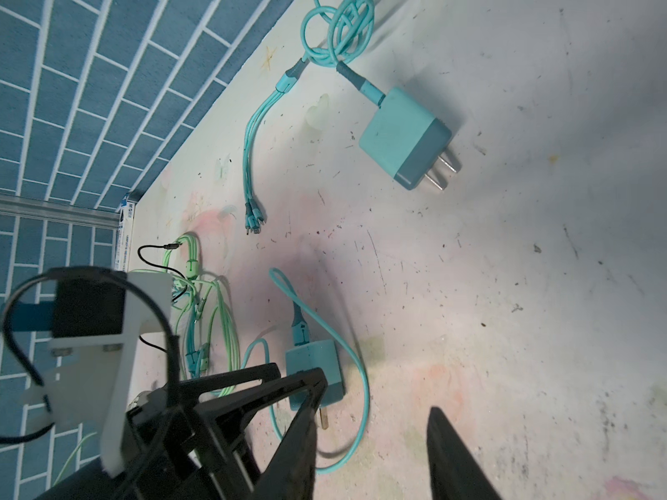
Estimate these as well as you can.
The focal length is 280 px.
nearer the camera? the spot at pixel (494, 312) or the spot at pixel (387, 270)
The spot at pixel (494, 312).
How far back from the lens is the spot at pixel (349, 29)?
0.217 m.
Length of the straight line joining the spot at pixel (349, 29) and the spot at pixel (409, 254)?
0.164 m.
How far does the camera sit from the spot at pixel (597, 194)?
0.125 m.
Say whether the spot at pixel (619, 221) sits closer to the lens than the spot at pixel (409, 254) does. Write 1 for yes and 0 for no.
1
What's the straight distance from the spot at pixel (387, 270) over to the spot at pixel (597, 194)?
0.128 m.
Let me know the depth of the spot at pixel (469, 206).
0.169 m.
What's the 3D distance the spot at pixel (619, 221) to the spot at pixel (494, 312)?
0.072 m.
